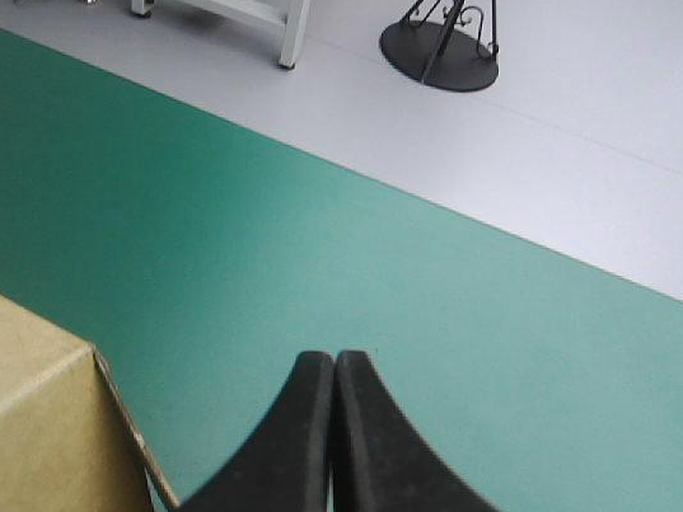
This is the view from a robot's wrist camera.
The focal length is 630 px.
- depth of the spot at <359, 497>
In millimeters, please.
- 75 mm.
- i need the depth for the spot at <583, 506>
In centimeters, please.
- 49.2 cm.
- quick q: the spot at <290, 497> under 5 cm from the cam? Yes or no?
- No.
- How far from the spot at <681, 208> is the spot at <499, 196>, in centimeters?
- 61.7 cm.
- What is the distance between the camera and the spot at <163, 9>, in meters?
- 2.183 m.
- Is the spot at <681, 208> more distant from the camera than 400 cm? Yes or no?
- No.
